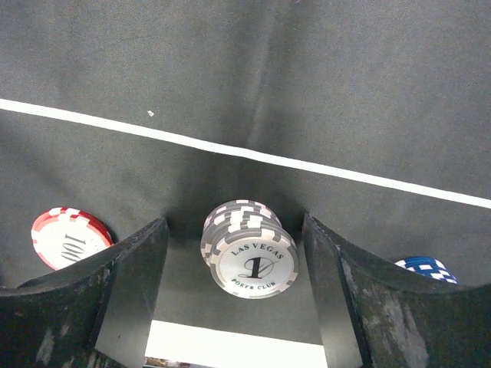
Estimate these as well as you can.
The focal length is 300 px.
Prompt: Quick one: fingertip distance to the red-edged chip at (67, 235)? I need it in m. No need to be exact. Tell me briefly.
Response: Looks like 0.08 m.

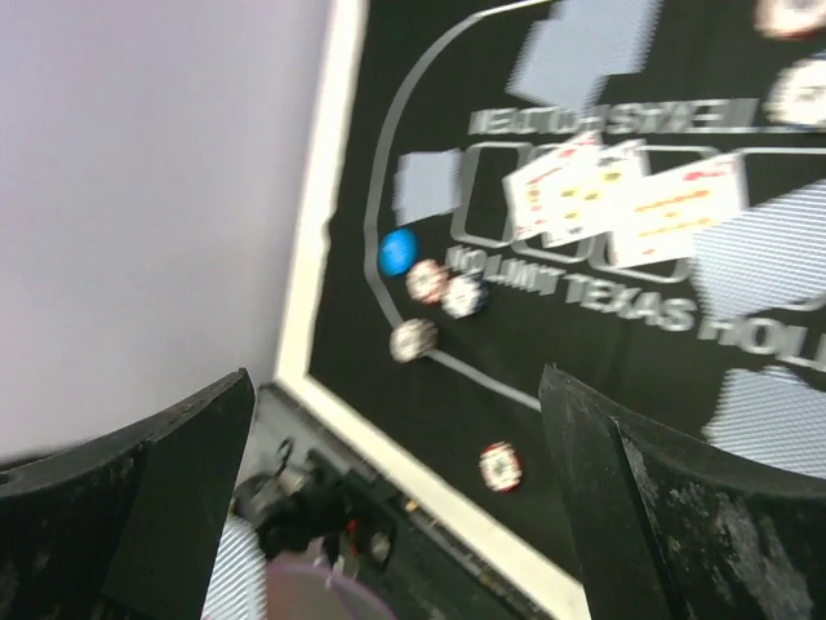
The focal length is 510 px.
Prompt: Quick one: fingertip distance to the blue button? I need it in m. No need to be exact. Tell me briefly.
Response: Looks like 0.44 m.

